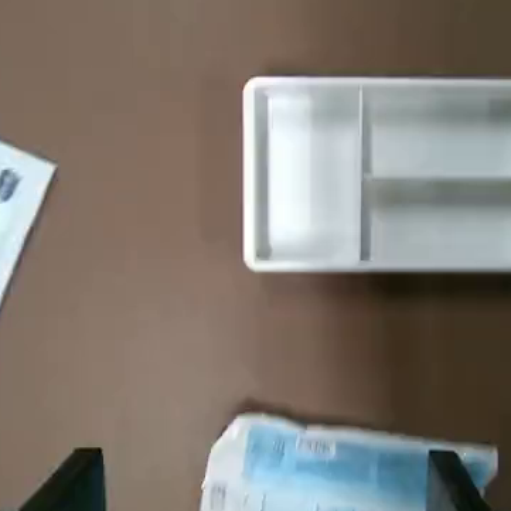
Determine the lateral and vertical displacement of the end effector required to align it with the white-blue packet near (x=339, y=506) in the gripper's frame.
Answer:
right: 3.8 cm, down: 17.9 cm
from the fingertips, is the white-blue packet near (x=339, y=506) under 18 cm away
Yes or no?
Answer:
no
